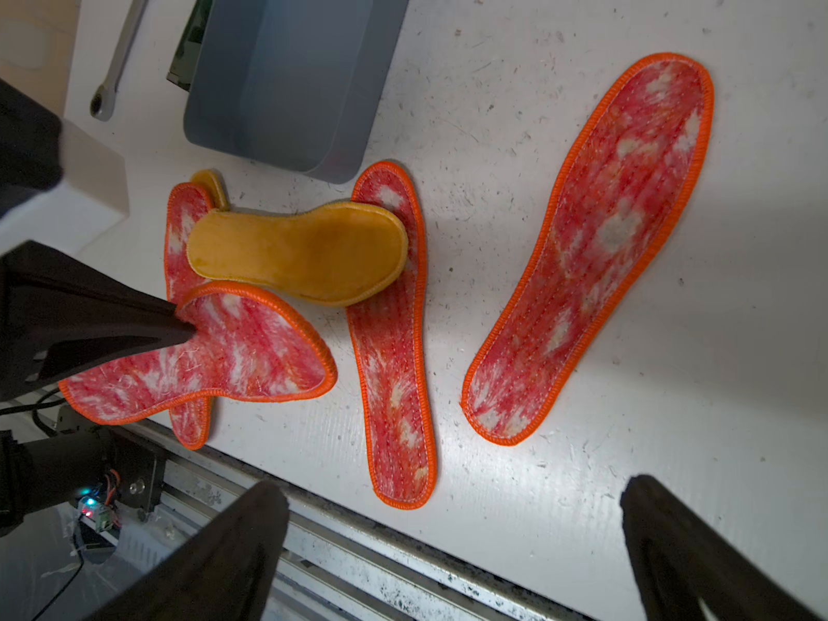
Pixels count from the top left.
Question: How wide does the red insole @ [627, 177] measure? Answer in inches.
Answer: 2.5 in.

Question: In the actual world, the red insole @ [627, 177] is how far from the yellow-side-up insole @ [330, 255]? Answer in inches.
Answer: 8.5 in.

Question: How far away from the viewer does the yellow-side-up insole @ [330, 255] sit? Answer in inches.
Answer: 10.9 in.

